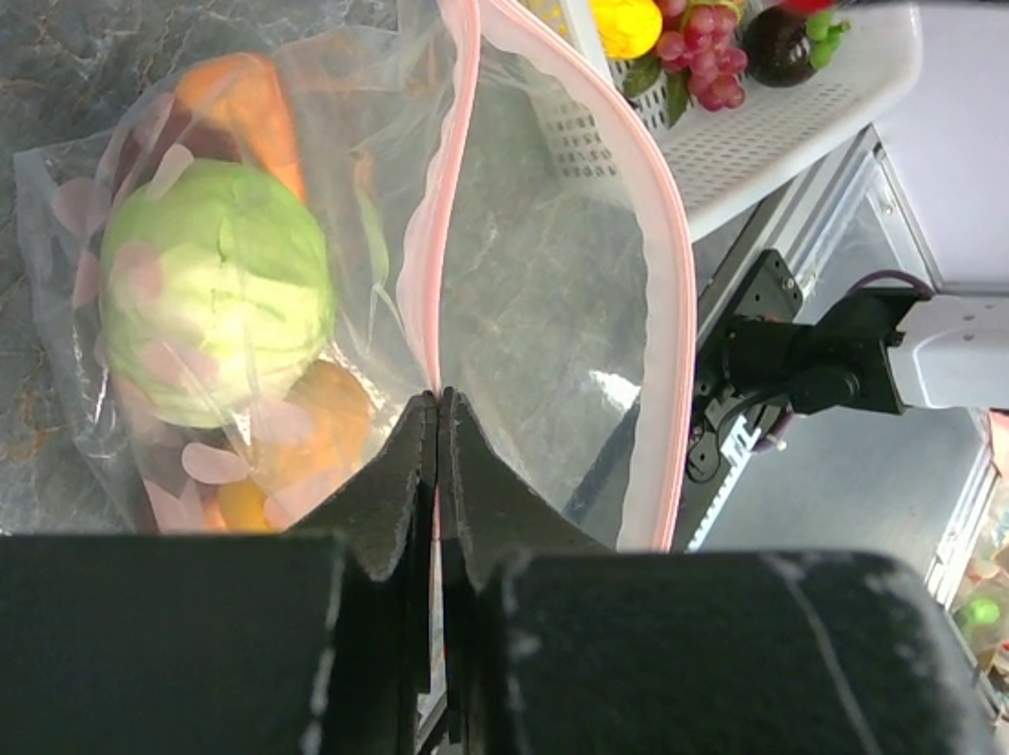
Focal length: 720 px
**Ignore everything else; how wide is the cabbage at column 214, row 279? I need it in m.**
0.08 m.

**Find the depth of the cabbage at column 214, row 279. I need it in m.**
0.24 m.

